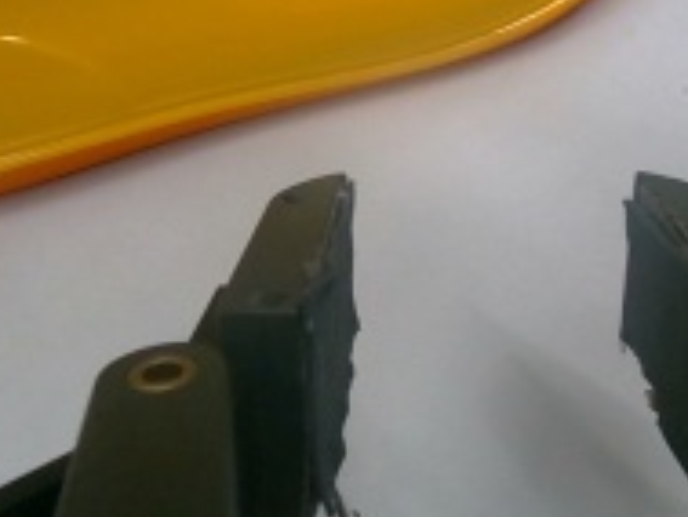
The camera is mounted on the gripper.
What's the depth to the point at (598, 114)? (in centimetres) 16.2 cm.
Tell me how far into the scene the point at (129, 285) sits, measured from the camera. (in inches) 6.4 in.
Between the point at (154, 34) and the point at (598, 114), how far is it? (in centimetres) 9.2 cm.
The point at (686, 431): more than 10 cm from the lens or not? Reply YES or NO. NO.
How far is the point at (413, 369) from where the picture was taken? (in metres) 0.140 m.
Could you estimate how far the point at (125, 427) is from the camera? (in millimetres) 65 mm.
